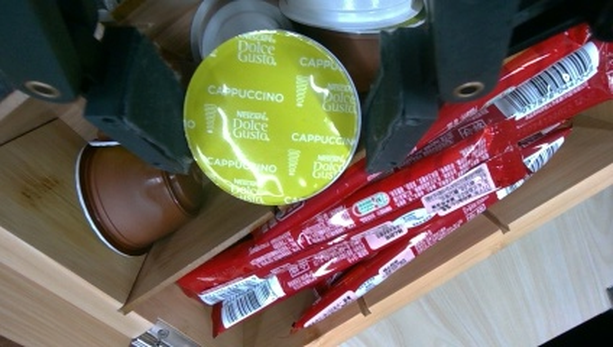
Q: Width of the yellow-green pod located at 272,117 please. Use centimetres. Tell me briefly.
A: It measures about 4.5 centimeters.
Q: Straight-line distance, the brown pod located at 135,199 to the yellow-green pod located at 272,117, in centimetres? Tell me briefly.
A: Around 7.2 centimeters.
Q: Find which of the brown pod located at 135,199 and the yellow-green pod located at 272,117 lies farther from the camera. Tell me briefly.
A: The farther one is the brown pod.
